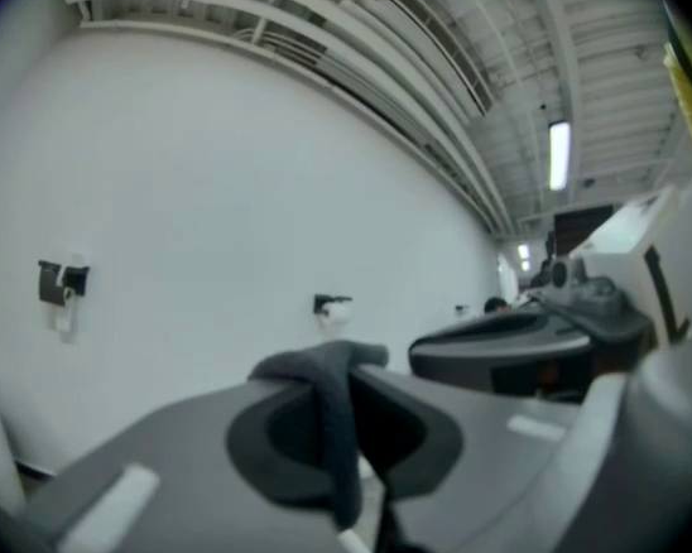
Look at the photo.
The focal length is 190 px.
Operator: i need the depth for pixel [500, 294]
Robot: Roughly 377.4 cm.
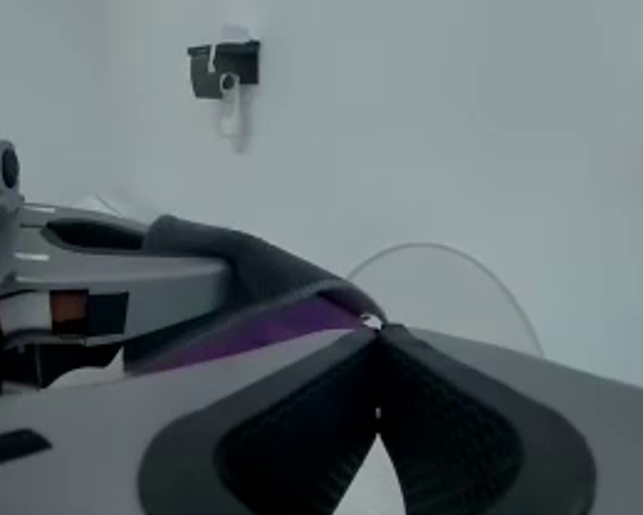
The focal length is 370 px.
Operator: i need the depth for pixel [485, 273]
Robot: Roughly 37.4 cm.
